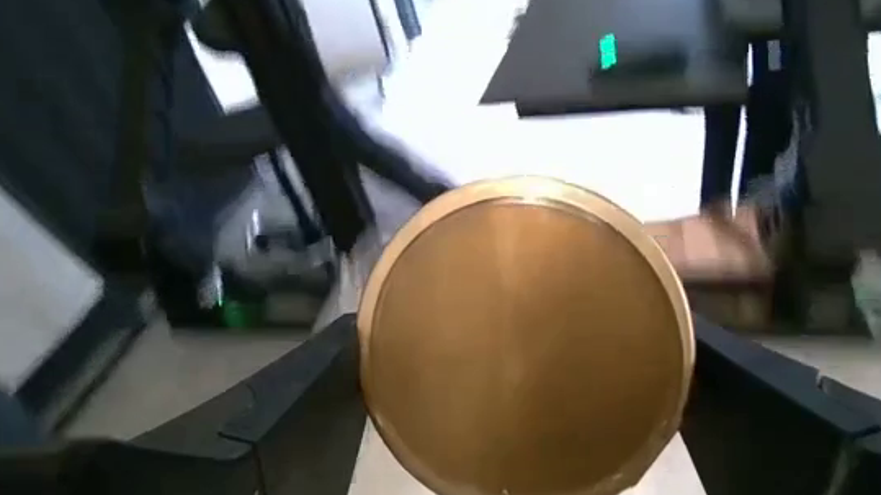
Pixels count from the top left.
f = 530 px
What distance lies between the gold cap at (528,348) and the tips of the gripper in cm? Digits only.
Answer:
1.6
